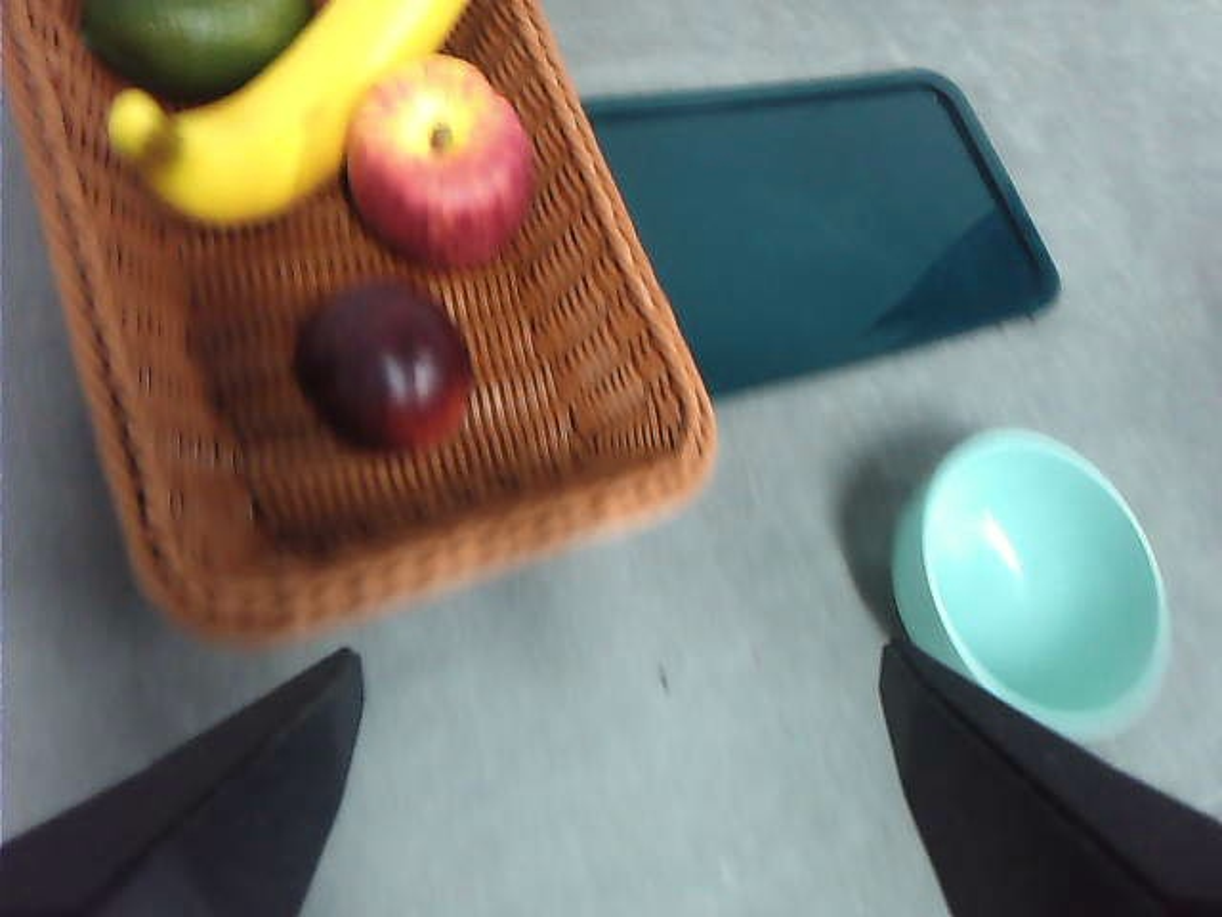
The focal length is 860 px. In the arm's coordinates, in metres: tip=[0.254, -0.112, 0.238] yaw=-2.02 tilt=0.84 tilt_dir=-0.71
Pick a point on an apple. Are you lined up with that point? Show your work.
Apple: pixel (442, 159)
Going straight down, the gripper lands at: (462, 793)
Gap right in the image ≈ -0.034 m
Gap up in the image ≈ 0.206 m
Image right, in the arm's axes = (cos(yaw), sin(yaw)) = (cos(-2.02), sin(-2.02)) = (-0.434, -0.901)
Image up, in the arm's axes = (-sin(yaw), cos(yaw)) = (0.901, -0.434)
Move = gap right × image right + gap up × image up = -0.034 × (-0.434, -0.901) + 0.206 × (0.901, -0.434) = (0.200, -0.059) m
Target = tip + move = (0.254, -0.112) + (0.200, -0.059) = (0.454, -0.171) m
Length of the move = √(0.200² + (-0.059)²) = 0.209 m
Lined up (within 0.02 m)? 0.209 ≥ 0.02, so no
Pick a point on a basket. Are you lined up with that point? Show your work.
Basket: pixel (631, 409)
Going straight down, the gripper lands at: (462, 793)
Gap right in the image ≈ 0.050 m
Gap up in the image ≈ 0.138 m
Image right, in the arm's axes = (cos(yaw), sin(yaw)) = (cos(-2.02), sin(-2.02)) = (-0.434, -0.901)
Image up, in the arm's axes = (-sin(yaw), cos(yaw)) = (0.901, -0.434)
Move = gap right × image right + gap up × image up = 0.050 × (-0.434, -0.901) + 0.138 × (0.901, -0.434) = (0.103, -0.105) m
Target = tip + move = (0.254, -0.112) + (0.103, -0.105) = (0.357, -0.217) m
Length of the move = √(0.103² + (-0.105)²) = 0.147 m
Lined up (within 0.02 m)? 0.147 ≥ 0.02, so no
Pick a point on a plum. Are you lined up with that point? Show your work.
Plum: pixel (384, 365)
Going straight down, the gripper lands at: (462, 793)
Gap right in the image ≈ -0.044 m
Gap up in the image ≈ 0.124 m
Image right, in the arm's axes = (cos(yaw), sin(yaw)) = (cos(-2.02), sin(-2.02)) = (-0.434, -0.901)
Image up, in the arm's axes = (-sin(yaw), cos(yaw)) = (0.901, -0.434)
Move = gap right × image right + gap up × image up = -0.044 × (-0.434, -0.901) + 0.124 × (0.901, -0.434) = (0.131, -0.014) m
Target = tip + move = (0.254, -0.112) + (0.131, -0.014) = (0.385, -0.126) m
Length of the move = √(0.131² + (-0.014)²) = 0.132 m
Lined up (within 0.02 m)? 0.132 ≥ 0.02, so no
